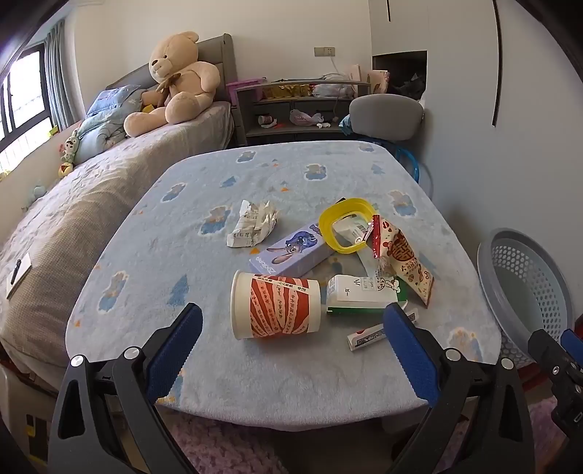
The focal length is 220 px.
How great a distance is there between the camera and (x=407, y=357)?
80 mm

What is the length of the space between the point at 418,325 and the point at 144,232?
493 millimetres

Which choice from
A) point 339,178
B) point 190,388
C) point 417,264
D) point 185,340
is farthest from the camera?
point 339,178

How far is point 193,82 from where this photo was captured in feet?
3.676

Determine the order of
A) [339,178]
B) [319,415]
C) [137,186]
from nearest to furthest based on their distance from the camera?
[319,415], [339,178], [137,186]

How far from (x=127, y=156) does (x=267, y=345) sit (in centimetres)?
88.0

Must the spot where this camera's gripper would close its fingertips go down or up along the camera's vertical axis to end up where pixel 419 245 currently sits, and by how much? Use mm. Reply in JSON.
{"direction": "up", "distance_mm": 40}

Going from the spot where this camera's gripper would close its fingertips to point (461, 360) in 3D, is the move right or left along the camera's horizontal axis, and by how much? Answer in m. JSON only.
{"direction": "right", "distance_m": 0.064}

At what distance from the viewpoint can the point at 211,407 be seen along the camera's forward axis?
171mm

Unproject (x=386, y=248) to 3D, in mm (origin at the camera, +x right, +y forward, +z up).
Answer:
(93, 210, 0)

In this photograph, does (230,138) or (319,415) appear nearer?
(319,415)

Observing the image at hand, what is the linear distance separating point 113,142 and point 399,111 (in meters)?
1.814

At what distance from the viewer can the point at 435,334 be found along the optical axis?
0.204 meters

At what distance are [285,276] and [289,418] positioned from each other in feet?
0.519

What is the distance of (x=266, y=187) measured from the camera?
0.451 m

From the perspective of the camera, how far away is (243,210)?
347mm

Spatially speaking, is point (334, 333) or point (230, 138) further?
point (230, 138)

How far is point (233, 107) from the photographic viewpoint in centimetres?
138.8

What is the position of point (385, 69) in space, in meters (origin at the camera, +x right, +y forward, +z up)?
(0.716, 1.209, 1.393)

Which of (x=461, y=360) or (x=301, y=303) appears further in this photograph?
(x=301, y=303)

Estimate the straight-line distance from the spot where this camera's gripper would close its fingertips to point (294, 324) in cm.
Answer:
7.3

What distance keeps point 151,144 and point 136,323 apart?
79.4 cm

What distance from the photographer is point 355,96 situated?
4.309 feet

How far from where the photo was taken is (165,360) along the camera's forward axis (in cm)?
6.8

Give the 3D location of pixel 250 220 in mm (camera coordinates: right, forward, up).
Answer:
(-63, 324, 43)

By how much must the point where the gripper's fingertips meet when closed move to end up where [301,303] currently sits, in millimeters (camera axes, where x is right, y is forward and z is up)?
(8, 65, -14)

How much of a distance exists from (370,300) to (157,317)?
0.866 feet
